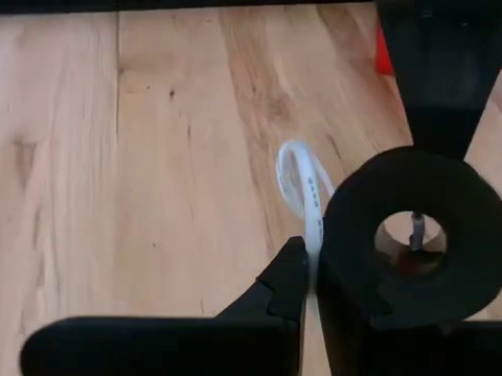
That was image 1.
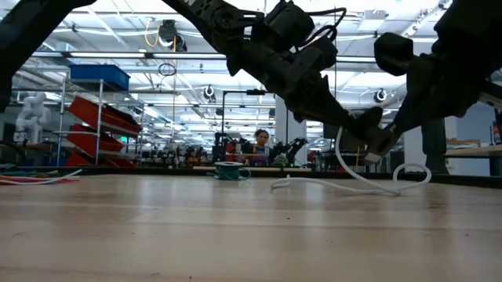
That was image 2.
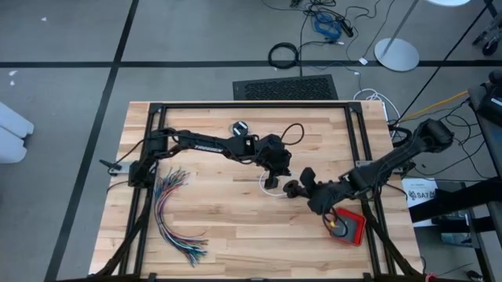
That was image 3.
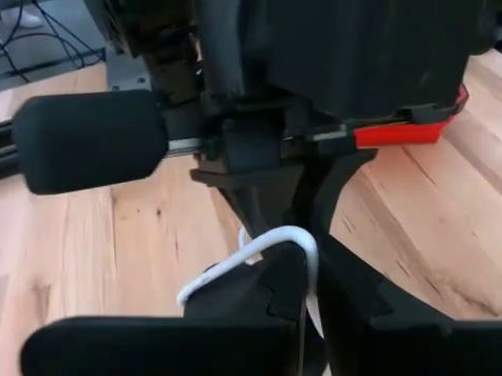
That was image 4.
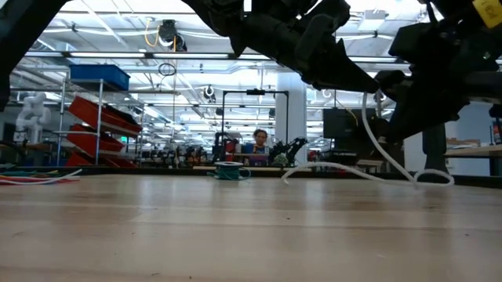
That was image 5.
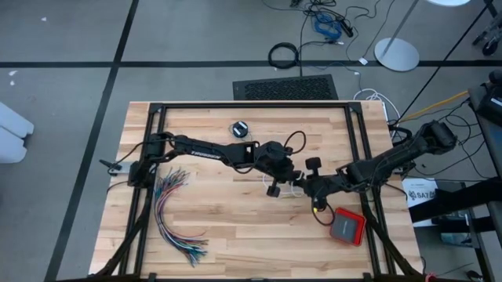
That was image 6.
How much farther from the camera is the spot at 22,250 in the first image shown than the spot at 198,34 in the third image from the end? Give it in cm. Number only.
7.2
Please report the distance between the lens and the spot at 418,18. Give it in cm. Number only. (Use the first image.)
11.3
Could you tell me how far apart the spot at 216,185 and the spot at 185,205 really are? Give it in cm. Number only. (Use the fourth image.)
18.1
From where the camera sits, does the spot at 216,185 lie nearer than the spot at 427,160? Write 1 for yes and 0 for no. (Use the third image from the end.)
1
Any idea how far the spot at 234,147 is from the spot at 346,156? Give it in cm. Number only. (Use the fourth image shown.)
4.9
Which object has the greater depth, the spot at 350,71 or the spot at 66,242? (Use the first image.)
spot at 350,71
